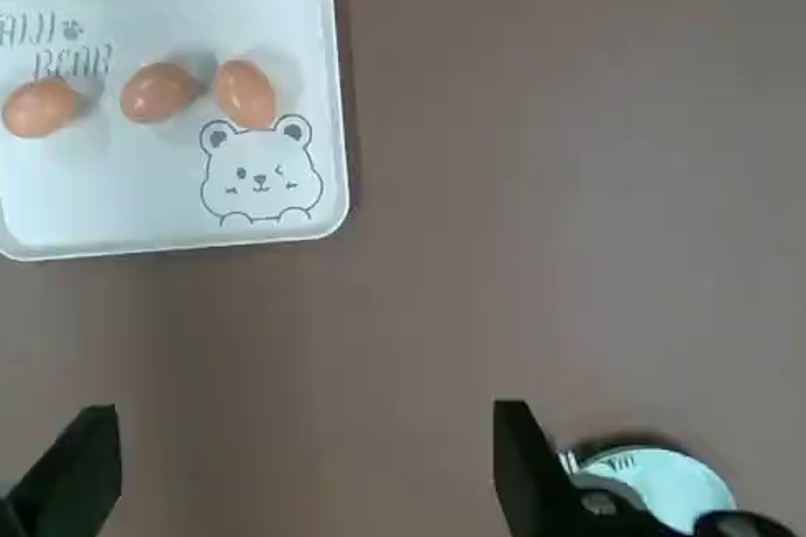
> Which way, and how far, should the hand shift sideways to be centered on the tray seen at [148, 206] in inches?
6 inches left
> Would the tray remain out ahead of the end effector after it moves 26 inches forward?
no
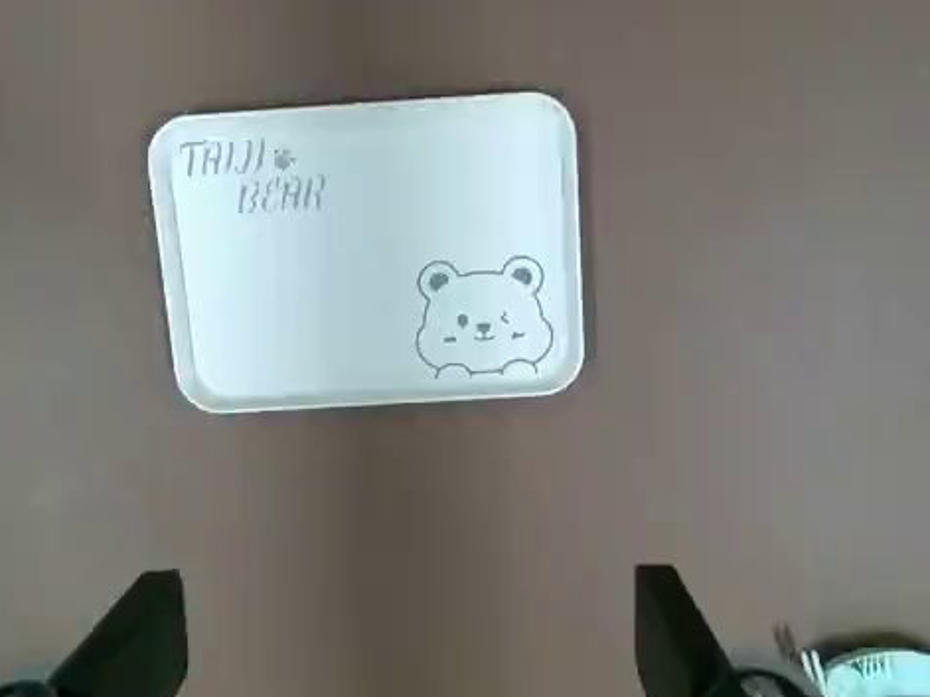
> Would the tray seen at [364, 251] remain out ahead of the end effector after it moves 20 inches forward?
no
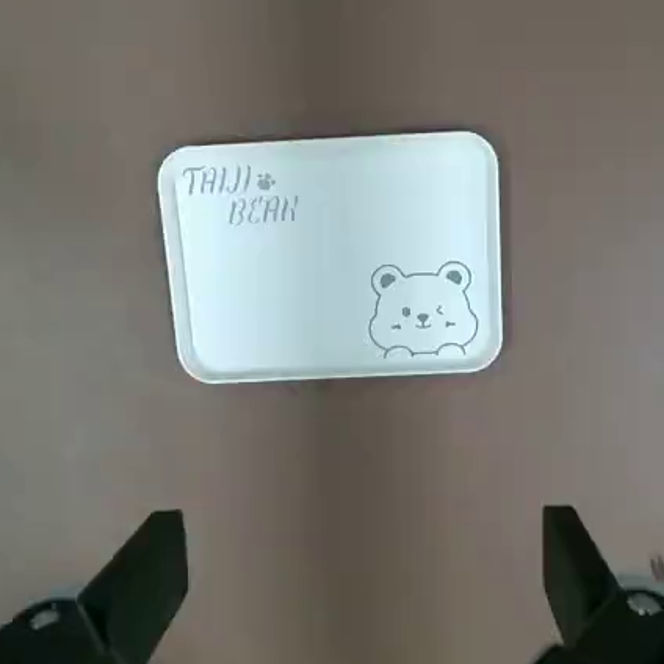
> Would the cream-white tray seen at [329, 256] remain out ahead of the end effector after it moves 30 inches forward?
no
